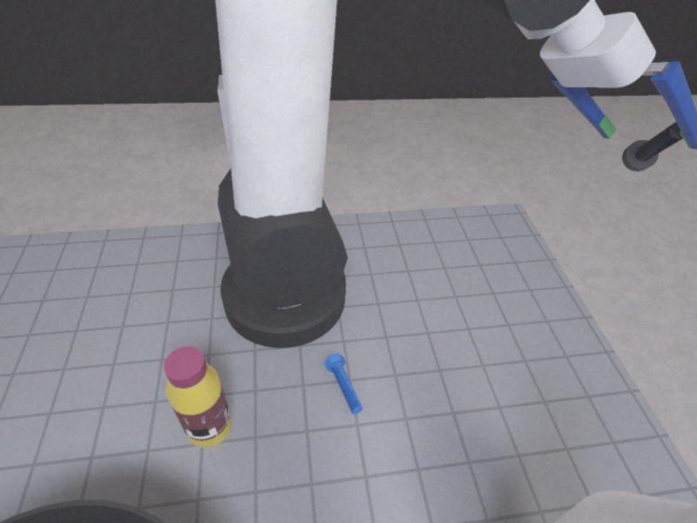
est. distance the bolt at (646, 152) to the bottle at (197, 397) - 579 mm
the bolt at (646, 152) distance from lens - 566 mm
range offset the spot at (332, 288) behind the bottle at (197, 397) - 149 mm
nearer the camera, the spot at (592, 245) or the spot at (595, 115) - The spot at (595, 115)
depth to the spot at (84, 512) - 287 mm
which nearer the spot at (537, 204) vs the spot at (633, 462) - The spot at (633, 462)
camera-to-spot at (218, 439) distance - 418 mm
